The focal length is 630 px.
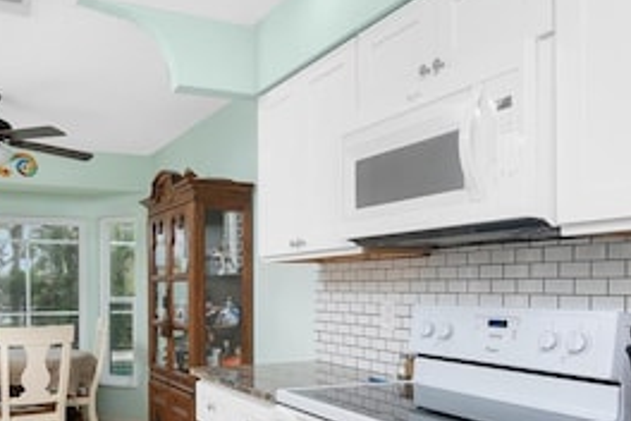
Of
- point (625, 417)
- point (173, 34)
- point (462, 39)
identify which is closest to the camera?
point (625, 417)

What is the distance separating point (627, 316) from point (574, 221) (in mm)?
309

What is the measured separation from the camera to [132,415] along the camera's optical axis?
542 cm

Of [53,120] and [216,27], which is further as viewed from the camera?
[53,120]

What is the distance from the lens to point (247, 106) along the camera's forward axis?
390 cm

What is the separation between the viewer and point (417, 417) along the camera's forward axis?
5.46 ft

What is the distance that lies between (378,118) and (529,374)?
920mm

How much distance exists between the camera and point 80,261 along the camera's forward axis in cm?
591

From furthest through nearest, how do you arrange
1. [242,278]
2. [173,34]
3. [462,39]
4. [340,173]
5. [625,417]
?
1. [242,278]
2. [173,34]
3. [340,173]
4. [462,39]
5. [625,417]

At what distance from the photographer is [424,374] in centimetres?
216

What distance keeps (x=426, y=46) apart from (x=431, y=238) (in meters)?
0.58

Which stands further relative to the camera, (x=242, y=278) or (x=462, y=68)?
(x=242, y=278)

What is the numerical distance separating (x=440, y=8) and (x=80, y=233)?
4.84 metres

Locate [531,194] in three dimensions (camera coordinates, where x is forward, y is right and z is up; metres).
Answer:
(1.66, 0.52, 0.03)

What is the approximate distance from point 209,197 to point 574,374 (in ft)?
8.09

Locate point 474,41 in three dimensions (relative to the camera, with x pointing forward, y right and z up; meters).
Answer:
(1.85, 0.41, 0.44)

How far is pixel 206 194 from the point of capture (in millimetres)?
3715

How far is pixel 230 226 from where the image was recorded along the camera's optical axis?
12.7 feet

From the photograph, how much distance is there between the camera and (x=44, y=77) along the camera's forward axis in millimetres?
3651

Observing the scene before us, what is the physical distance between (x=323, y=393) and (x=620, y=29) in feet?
4.14

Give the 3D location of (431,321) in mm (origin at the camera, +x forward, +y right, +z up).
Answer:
(2180, 376, -388)

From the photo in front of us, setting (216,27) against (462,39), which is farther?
(216,27)

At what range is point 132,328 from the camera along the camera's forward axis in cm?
576
